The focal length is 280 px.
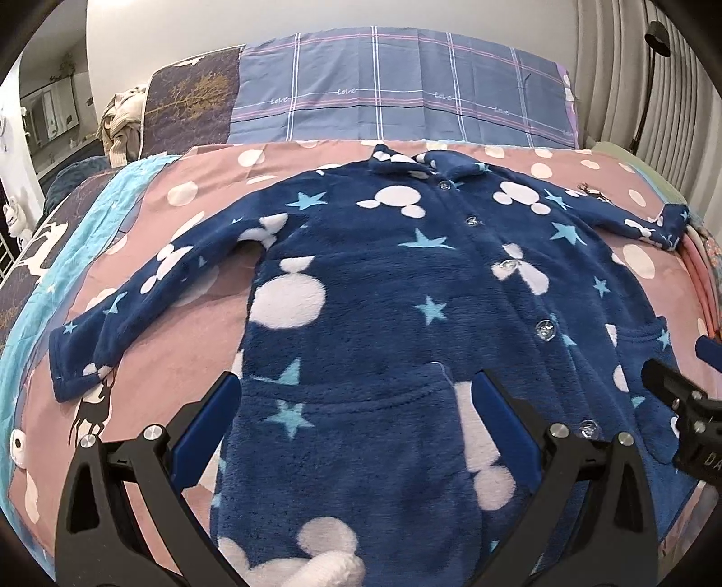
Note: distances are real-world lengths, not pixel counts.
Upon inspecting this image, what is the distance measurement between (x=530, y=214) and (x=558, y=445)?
350mm

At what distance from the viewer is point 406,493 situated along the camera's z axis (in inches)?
4.49

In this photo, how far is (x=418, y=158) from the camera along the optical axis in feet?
1.540

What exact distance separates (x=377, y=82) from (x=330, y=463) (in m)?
1.077

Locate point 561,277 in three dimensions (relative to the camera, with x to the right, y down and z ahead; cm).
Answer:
(20.5, -1.8, 22.5)

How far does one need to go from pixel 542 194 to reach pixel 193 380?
496 millimetres

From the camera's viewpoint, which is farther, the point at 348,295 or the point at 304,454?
the point at 348,295

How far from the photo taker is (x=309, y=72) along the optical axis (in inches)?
30.68

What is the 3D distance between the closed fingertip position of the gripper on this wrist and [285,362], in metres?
0.063

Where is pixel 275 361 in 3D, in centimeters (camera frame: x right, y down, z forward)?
(-5.3, 4.4, 17.2)

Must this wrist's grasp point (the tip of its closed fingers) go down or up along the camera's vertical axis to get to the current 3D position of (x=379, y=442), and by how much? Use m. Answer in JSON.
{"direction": "down", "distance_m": 0.044}

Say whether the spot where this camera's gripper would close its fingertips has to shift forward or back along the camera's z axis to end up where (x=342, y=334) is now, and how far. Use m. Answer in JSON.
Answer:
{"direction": "forward", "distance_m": 0.055}

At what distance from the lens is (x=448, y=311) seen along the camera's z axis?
0.199 metres

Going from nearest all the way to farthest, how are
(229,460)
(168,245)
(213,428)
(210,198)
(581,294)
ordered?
(213,428)
(229,460)
(581,294)
(168,245)
(210,198)

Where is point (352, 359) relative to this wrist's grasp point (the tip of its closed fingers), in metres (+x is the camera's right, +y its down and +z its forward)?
(-0.003, 0.006, 0.042)

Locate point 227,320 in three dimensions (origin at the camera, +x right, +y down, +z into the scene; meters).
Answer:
(-0.113, 0.022, 0.220)

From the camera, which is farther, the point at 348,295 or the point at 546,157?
the point at 546,157

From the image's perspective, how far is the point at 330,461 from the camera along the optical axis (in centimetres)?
12.5

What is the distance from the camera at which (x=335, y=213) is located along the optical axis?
11.69 inches

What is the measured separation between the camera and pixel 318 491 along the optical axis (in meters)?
0.113

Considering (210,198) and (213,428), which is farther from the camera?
(210,198)

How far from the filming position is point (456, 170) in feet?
1.212

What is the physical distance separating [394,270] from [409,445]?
140 mm

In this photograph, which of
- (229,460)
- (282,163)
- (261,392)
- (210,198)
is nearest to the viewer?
(229,460)

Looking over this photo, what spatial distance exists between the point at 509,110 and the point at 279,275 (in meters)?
1.132

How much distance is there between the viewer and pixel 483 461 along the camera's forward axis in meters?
0.124

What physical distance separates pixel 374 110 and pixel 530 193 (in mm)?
698
